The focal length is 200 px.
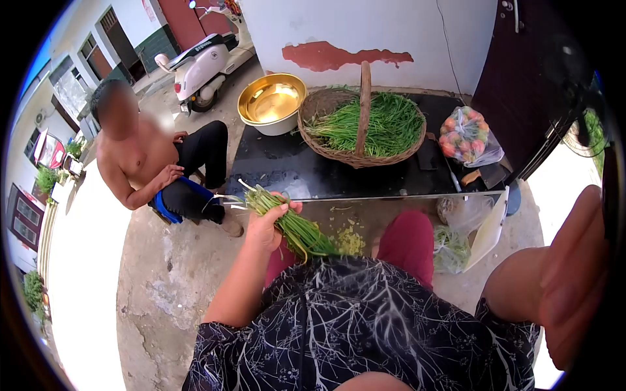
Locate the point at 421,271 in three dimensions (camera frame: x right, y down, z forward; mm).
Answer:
(307, 220, 470)

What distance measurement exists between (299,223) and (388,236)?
34.8 cm

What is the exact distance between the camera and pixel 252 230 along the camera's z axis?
0.346 meters

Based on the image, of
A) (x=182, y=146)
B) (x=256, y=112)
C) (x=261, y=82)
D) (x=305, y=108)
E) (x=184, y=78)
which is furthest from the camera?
(x=184, y=78)

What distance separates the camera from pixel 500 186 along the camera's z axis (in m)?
0.580

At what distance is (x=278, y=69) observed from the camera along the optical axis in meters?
1.466

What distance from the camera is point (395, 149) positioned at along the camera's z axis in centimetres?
65.9

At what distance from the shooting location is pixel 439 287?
81.7cm

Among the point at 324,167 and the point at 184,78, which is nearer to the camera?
the point at 324,167

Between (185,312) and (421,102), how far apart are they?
2701 mm

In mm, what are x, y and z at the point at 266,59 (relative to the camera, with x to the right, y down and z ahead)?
(-388, -1125, 1390)

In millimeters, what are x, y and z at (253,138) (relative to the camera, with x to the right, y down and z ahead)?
(-273, -255, 885)

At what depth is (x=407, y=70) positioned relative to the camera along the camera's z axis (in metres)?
1.372

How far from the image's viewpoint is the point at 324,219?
1.104 m

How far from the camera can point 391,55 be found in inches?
50.48

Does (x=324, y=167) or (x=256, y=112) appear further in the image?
(x=256, y=112)

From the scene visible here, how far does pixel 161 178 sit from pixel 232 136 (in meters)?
1.019

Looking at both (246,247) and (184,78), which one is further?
(184,78)

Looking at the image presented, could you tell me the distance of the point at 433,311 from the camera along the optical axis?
195 millimetres

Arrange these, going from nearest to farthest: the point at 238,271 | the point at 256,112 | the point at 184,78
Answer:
the point at 238,271 → the point at 256,112 → the point at 184,78

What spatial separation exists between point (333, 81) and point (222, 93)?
4.008 ft

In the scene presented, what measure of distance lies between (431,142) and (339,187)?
0.439m

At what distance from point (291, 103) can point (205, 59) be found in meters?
1.393
